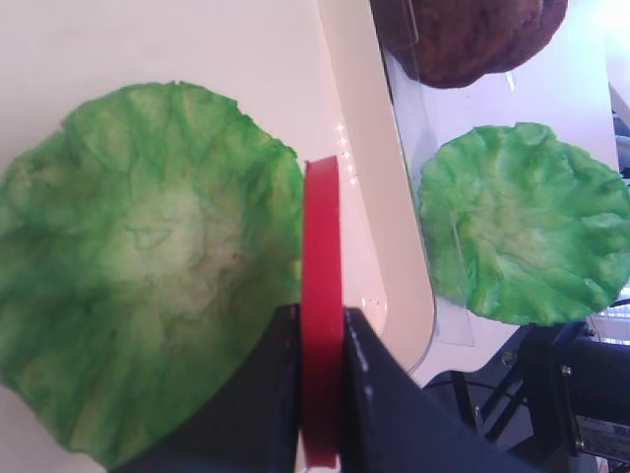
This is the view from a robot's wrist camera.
<question>Let me know the depth of the point at (504, 238).</question>
<answer>27.4 cm</answer>
<question>What's the distance to the point at (473, 104) from the camera position?</question>
<answer>35.1 cm</answer>
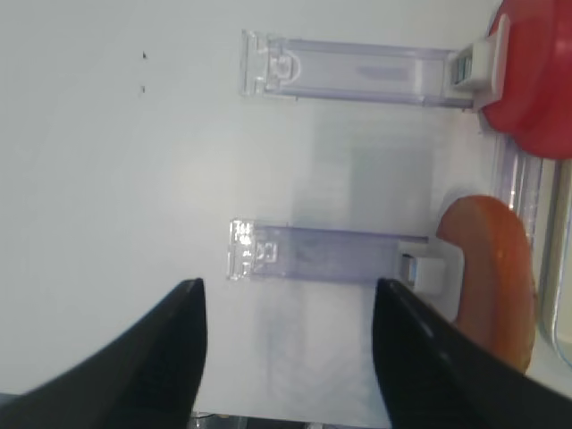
<question>Let me know the depth of the point at (157, 264).</question>
<answer>28.5 cm</answer>
<question>What's the distance to the point at (148, 71) from the camera position?</question>
<answer>27.8 cm</answer>
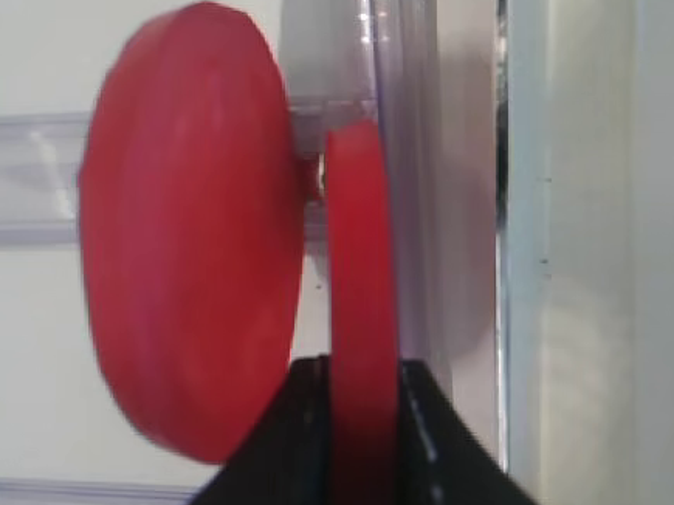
<question>Let me know the depth of the point at (33, 5).</question>
<answer>18.0 cm</answer>
<question>What's the distance to the point at (657, 400) from the camera position?</question>
<answer>18.7 cm</answer>
